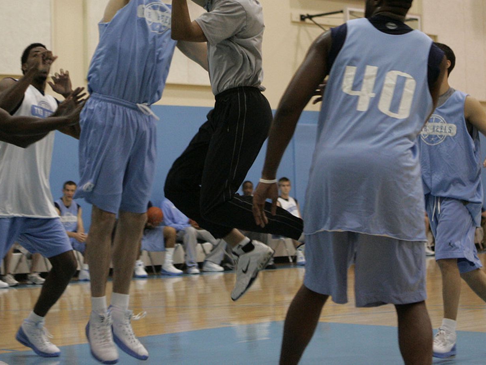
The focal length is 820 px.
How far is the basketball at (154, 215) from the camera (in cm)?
1185.2
